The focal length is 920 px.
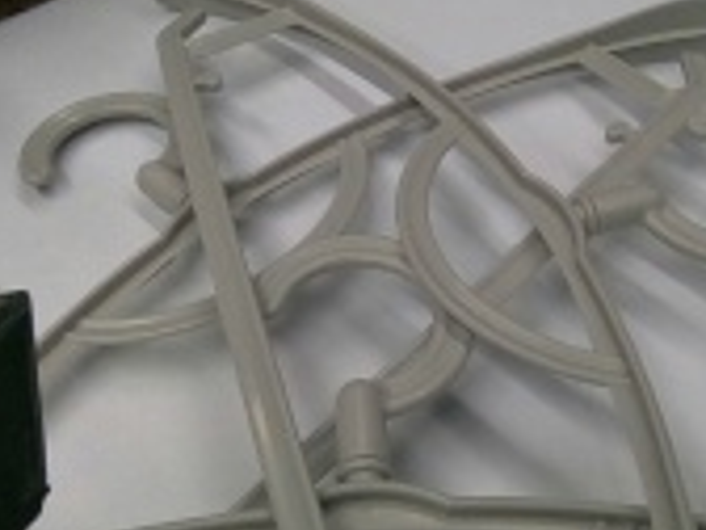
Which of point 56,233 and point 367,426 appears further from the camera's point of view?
point 56,233

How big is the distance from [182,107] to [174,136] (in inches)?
0.59

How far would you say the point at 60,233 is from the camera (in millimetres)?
324

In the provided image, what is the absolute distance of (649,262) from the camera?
300mm

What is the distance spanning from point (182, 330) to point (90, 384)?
0.032m

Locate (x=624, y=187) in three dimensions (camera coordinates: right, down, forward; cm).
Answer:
(8.8, -2.5, 29.3)

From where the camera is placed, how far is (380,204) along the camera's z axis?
1.065ft

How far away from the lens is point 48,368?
0.279m

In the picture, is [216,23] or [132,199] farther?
[216,23]

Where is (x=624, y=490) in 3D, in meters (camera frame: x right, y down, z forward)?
(0.074, 0.061, 0.247)

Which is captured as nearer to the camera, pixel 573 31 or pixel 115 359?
pixel 115 359

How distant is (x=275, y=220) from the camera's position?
322 millimetres

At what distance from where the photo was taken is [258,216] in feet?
1.058

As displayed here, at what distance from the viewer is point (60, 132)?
1.161ft

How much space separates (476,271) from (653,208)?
0.198ft

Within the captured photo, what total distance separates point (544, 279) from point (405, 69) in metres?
0.103

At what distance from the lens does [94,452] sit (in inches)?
10.46

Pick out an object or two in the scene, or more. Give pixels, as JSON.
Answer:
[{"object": "hangers", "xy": [245, 296]}]
